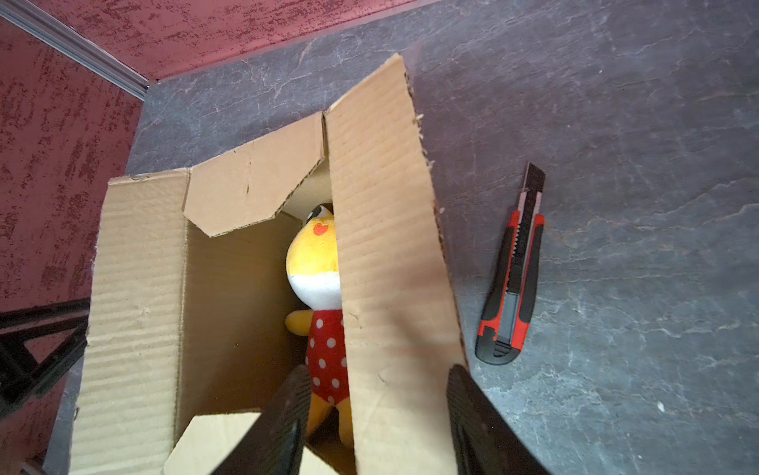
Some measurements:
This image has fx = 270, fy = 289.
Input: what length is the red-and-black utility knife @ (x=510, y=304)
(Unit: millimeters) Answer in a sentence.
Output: The length of the red-and-black utility knife @ (x=510, y=304) is about 169 millimeters.
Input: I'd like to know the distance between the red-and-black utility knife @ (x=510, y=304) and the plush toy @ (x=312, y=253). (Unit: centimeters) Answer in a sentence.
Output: distance from the red-and-black utility knife @ (x=510, y=304) to the plush toy @ (x=312, y=253) is roughly 18.7 centimeters
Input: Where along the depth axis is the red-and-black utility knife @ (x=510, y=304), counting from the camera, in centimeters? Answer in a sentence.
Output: In camera coordinates, the red-and-black utility knife @ (x=510, y=304) has a depth of 25.1 centimeters.
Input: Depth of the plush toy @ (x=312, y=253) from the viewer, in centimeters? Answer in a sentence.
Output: The plush toy @ (x=312, y=253) appears at a camera distance of 22.3 centimeters.
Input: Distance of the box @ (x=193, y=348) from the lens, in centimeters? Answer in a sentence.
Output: The range from the camera to the box @ (x=193, y=348) is 18.6 centimeters.
